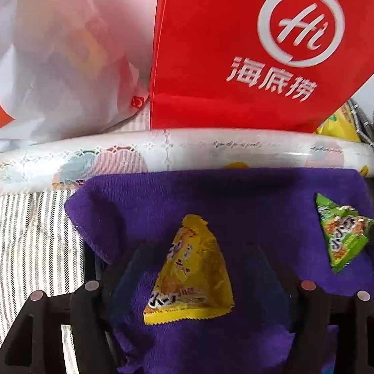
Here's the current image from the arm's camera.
1. Any idea how far the yellow packet at pixel (x=189, y=275) is from the spot at (x=71, y=243)?
11.0 cm
2. How far into the scene is the yellow packet at pixel (x=189, y=275), counting from the camera?
11.7 cm
3. depth check: the spot at (x=336, y=249) vs the spot at (x=240, y=63), which is farther
the spot at (x=336, y=249)
4. Which is the closer of the two, the spot at (x=168, y=56) or the spot at (x=204, y=265)?
the spot at (x=204, y=265)
5. In this picture, how far from the camera is the spot at (x=59, y=150)?
14.0 cm
6. How much distance separates the camera from the spot at (x=174, y=140)?
16.2 cm
7. At what distance from the camera does the spot at (x=71, y=243) appear?
15.5 cm
